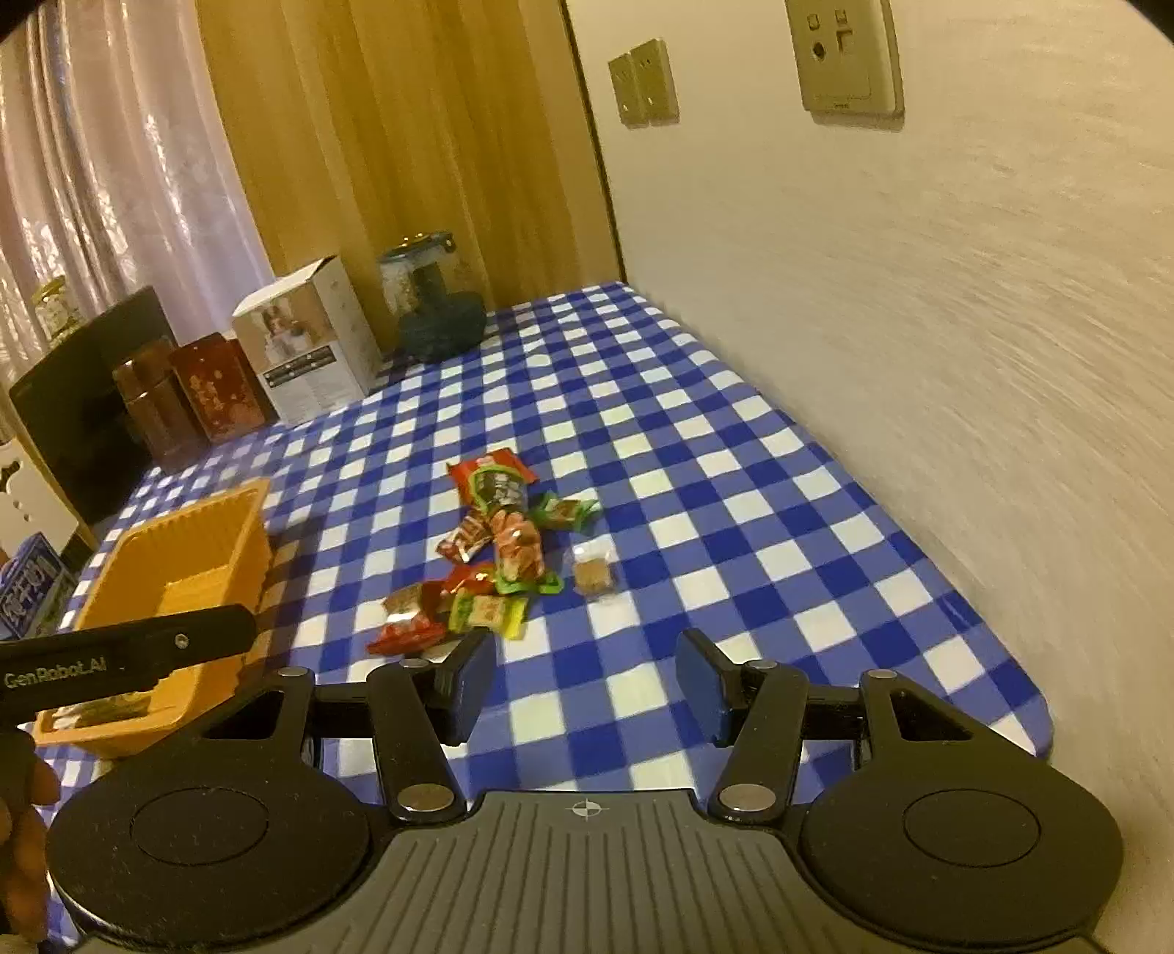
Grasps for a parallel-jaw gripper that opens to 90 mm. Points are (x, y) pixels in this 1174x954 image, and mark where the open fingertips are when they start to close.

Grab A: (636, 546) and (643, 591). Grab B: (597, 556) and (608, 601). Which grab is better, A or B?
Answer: B

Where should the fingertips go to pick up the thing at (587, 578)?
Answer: [[559, 588], [627, 572]]

